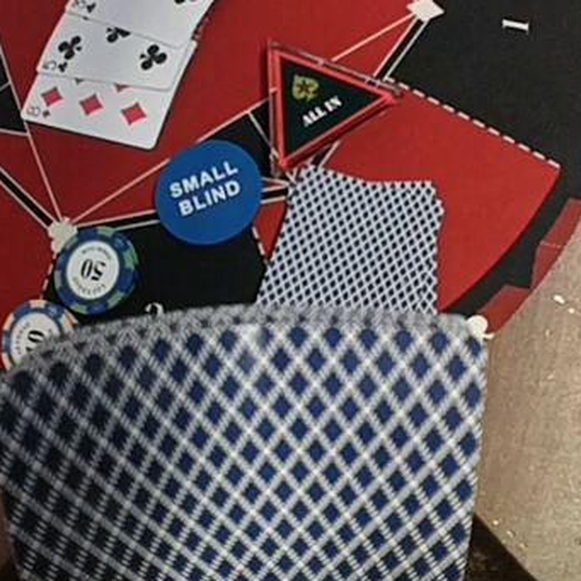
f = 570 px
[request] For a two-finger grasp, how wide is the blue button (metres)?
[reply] roughly 0.048 m
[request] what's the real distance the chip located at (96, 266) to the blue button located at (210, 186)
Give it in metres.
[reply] roughly 0.062 m
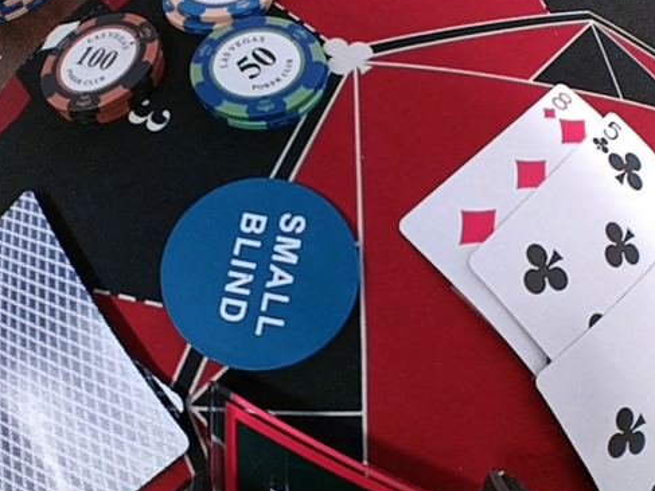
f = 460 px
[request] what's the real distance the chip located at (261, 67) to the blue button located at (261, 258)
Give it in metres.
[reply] roughly 0.057 m
